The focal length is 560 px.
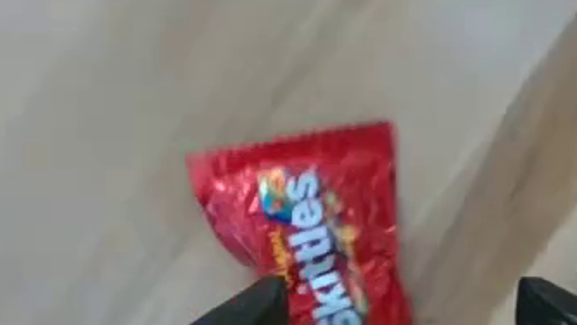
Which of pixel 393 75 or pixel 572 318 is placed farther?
pixel 393 75

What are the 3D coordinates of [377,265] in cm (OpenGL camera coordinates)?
(3.1, -3.5, -18.9)

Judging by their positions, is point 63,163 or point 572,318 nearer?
point 572,318

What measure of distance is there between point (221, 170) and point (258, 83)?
0.107ft

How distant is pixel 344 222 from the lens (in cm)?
18.7

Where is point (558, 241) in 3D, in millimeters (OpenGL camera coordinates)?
(101, -29, -197)

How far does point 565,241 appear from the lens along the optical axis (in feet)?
0.647

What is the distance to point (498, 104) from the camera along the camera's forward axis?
0.644 feet

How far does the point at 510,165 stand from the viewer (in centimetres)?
19.7

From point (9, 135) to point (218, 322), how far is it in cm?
14.8

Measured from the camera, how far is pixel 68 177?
0.201 m

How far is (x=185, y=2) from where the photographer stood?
0.198 m

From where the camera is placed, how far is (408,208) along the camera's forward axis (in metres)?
0.198

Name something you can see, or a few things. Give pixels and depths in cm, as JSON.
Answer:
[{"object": "red candy", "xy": [315, 246], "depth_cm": 18.4}]

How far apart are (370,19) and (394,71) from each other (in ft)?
0.064

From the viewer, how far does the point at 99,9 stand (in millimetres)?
199

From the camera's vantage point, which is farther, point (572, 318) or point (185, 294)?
point (185, 294)
